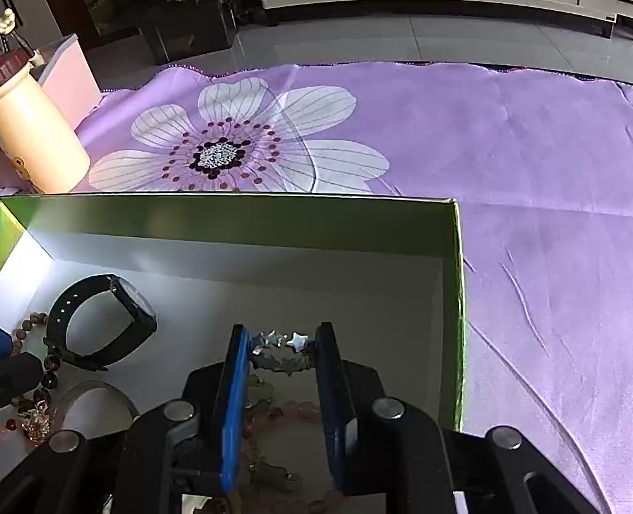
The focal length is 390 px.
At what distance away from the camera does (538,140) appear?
0.863ft

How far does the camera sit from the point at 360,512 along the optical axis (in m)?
0.140

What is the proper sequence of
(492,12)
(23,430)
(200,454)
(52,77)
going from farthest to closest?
1. (492,12)
2. (52,77)
3. (23,430)
4. (200,454)

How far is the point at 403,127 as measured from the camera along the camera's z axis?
289mm

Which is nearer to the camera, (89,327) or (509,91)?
(89,327)

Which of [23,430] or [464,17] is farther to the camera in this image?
[464,17]

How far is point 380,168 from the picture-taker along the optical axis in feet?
0.863

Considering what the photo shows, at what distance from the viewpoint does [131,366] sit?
7.66 inches

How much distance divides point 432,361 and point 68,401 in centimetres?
20.1

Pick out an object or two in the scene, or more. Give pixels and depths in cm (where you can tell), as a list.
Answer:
- black watch (101, 320): 21.4 cm
- purple flowered cloth (576, 238): 20.7 cm
- box (456, 294): 12.1 cm
- silver star bracelet (285, 351)

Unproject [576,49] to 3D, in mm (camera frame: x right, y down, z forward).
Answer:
(1132, -849, 1204)

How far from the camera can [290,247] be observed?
0.595ft

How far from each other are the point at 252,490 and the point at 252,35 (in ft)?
5.816

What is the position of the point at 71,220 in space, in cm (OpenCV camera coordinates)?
(-14.6, -2.1, 19.9)

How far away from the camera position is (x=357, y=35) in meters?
1.373

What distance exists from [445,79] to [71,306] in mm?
359

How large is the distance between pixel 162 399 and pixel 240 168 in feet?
0.570

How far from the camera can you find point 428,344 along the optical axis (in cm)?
18.2
